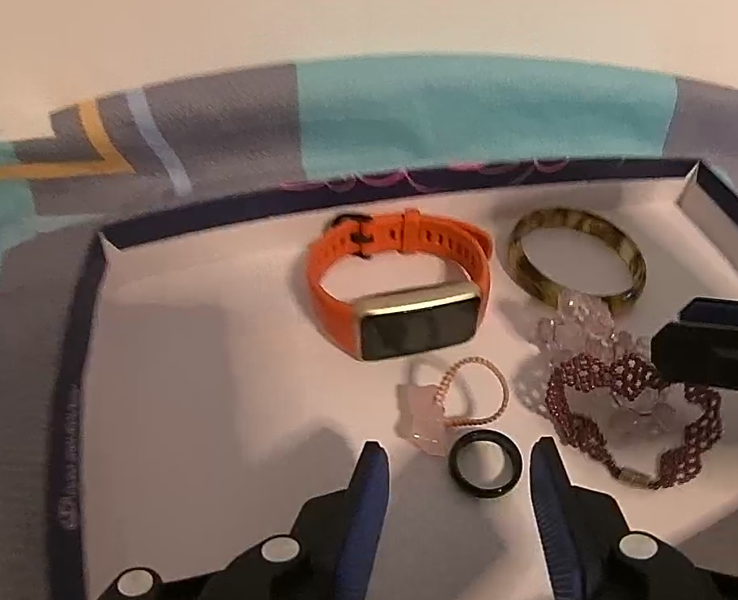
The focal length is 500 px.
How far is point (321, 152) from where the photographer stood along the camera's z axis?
0.881ft

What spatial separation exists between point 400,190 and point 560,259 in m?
0.07

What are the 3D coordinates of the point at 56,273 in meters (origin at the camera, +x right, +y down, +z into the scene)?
(-0.147, -0.014, 0.199)

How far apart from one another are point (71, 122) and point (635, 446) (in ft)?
0.99

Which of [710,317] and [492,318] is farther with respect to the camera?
[492,318]

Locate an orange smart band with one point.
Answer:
(405, 284)

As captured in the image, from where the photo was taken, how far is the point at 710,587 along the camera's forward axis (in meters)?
0.06

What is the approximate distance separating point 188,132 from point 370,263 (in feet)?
0.43

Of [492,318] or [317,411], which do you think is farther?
[492,318]

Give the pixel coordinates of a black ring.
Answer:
(486, 466)

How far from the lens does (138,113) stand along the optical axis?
0.760ft

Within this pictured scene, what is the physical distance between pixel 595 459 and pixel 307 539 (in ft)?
0.33

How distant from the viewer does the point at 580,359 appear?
0.16 m

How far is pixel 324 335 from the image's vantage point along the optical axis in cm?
17.6

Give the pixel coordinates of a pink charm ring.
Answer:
[454,405]

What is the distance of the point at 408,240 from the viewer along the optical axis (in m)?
0.20

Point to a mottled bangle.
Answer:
[575,259]

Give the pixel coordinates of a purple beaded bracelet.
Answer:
(624, 422)

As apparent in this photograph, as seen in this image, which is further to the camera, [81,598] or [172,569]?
[172,569]

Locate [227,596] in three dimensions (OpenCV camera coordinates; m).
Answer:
(-0.024, 0.045, 0.066)

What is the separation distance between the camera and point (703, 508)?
0.410 feet

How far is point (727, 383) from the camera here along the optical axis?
0.357ft
